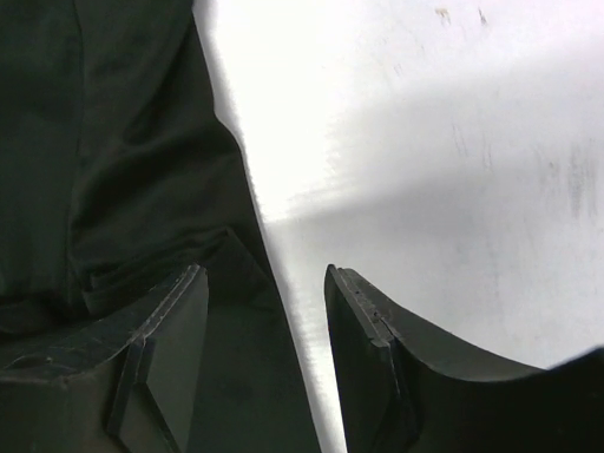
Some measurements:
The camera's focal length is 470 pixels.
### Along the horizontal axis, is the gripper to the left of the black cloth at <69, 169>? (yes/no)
no

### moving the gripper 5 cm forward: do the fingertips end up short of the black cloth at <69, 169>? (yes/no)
yes

